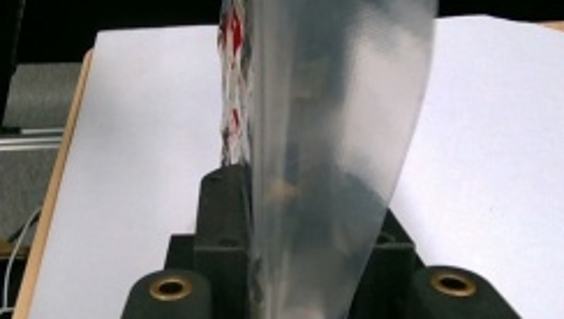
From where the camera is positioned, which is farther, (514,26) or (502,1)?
(502,1)

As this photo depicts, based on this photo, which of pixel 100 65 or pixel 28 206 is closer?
pixel 100 65

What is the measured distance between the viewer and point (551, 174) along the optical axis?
366 mm

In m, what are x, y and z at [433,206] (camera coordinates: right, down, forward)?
(0.097, 0.031, 0.335)

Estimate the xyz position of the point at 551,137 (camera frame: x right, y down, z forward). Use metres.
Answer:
(0.201, -0.016, 0.397)

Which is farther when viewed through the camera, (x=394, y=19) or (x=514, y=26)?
(x=514, y=26)

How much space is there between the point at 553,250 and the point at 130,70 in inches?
13.85

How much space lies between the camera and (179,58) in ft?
1.501

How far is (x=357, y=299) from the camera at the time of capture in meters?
0.081

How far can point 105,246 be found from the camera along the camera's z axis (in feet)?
0.984

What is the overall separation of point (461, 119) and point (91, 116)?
29.2cm

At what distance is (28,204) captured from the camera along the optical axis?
121.8 cm

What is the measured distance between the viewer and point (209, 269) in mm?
78

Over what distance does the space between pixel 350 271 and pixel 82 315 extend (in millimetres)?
237

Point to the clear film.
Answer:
(327, 68)

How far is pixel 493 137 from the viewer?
0.393 meters

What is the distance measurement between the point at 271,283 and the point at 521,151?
359mm

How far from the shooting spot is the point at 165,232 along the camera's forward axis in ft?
1.015
